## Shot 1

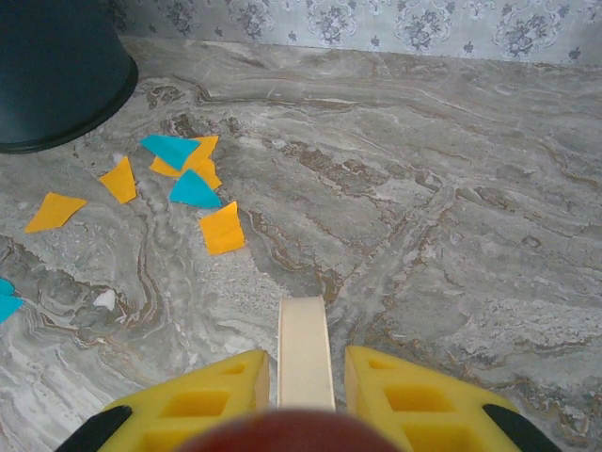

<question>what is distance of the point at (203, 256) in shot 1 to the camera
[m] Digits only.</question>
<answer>0.342</answer>
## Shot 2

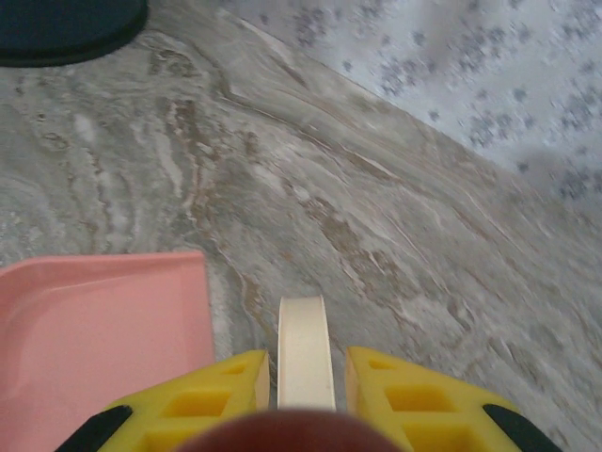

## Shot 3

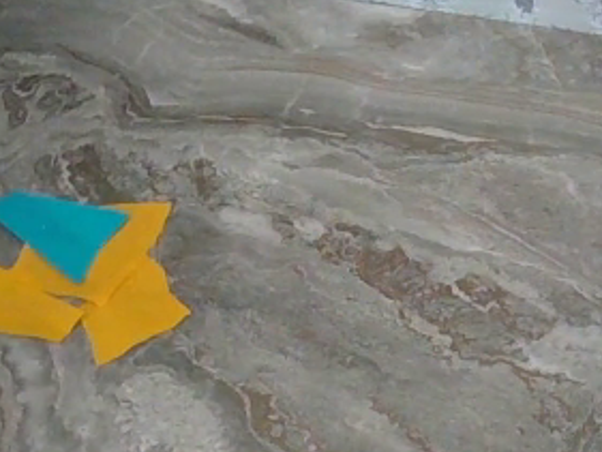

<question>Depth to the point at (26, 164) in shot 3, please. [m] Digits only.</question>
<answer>0.477</answer>
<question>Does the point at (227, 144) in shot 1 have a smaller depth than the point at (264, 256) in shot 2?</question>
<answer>no</answer>
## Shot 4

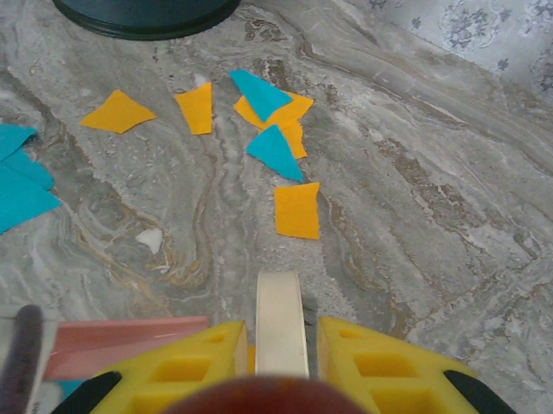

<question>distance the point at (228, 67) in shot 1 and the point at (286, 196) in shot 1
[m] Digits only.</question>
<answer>0.253</answer>
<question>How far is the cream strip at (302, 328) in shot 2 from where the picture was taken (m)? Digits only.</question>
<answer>0.097</answer>
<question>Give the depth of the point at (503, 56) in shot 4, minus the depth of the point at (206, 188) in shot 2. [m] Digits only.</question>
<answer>0.095</answer>
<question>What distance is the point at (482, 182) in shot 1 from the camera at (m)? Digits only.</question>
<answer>0.353</answer>
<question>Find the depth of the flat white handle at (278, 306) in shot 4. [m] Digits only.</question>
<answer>0.158</answer>
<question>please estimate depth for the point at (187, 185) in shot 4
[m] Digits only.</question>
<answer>0.290</answer>
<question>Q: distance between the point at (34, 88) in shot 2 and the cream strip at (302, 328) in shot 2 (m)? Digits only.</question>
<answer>0.342</answer>
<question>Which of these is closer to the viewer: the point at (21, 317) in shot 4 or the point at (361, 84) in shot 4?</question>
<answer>point at (21, 317) in shot 4</answer>
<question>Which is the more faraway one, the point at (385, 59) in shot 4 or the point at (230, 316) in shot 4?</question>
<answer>point at (385, 59) in shot 4</answer>
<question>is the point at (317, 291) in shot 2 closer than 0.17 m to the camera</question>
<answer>no</answer>
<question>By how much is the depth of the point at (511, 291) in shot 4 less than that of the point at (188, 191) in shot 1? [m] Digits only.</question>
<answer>0.116</answer>
